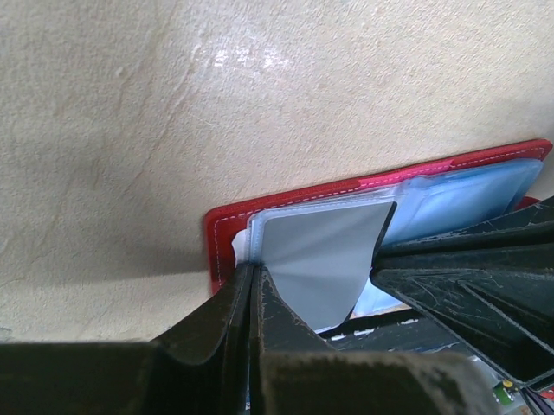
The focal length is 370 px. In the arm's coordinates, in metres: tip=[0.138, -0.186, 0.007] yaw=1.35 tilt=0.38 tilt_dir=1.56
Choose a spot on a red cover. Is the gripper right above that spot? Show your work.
Red cover: pixel (224, 220)
Going straight down, the gripper lands at: (248, 262)
Error right in the picture ~ -0.009 m
Error up in the picture ~ 0.031 m
Picture right, in the arm's axes = (cos(yaw), sin(yaw)) = (cos(1.35), sin(1.35)) = (0.219, 0.976)
Picture up, in the arm's axes = (-sin(yaw), cos(yaw)) = (-0.976, 0.219)
Move = error right * picture right + error up * picture up = -0.009 * (0.219, 0.976) + 0.031 * (-0.976, 0.219) = (-0.032, -0.002) m
Goal = tip + move = (0.138, -0.186) + (-0.032, -0.002) = (0.106, -0.188) m
Length of the move = sqrt((-0.032)**2 + (-0.002)**2) = 0.032 m
Lined up (within 0.02 m)? 0.032 >= 0.02, so no
